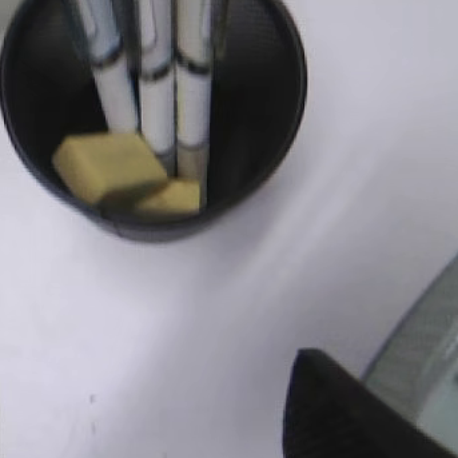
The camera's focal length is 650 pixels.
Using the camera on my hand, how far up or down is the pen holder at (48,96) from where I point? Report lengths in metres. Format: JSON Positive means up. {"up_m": 0.039}
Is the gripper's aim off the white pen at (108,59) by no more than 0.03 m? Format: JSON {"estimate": false}
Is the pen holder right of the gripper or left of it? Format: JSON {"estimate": "left"}
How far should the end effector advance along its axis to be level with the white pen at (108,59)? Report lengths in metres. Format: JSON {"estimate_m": 0.099}
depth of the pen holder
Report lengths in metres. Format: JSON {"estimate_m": 0.194}
